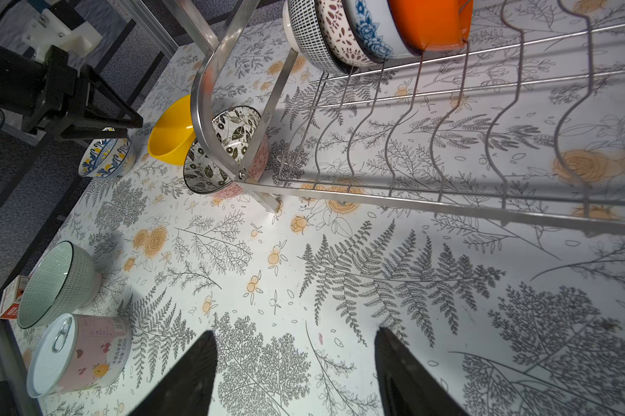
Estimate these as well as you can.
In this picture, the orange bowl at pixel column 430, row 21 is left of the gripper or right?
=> right
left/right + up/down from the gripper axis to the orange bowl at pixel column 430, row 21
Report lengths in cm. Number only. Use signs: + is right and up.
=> 10.0, 12.6
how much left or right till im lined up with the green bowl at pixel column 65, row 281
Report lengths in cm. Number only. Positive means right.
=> -30.2
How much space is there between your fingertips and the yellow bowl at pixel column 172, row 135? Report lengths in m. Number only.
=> 0.398
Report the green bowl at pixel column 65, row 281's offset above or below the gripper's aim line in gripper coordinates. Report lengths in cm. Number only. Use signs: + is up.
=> -12.9
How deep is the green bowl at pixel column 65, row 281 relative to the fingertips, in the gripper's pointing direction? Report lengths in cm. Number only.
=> 17.0
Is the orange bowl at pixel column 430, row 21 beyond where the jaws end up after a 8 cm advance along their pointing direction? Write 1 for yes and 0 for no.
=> 1
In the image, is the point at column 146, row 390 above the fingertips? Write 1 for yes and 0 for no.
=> 0
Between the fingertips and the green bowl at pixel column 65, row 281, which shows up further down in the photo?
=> the fingertips
